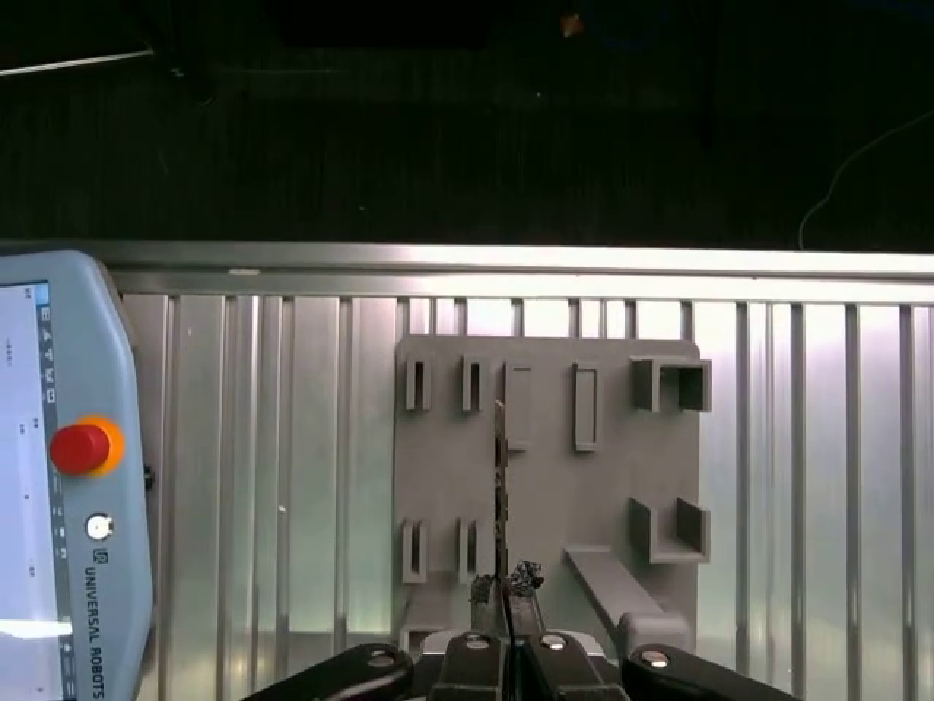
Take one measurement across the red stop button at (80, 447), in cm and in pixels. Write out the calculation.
True span ≈ 2.9 cm
Edge pixels: (80, 424), (80, 473)
Span in the image = 473 - 424 = 49 px
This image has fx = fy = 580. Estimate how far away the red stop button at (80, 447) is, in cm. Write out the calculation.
Depth = focal length × true span / span in the image = 580 × 2.9 / 49 = 34.3 cm
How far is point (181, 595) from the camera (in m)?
0.392
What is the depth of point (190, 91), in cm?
117.1
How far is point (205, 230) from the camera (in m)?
1.201
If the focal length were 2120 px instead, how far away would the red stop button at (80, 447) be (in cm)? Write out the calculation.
Depth = focal length × true span / span in the image = 2120 × 2.9 / 49 = 125.5 cm
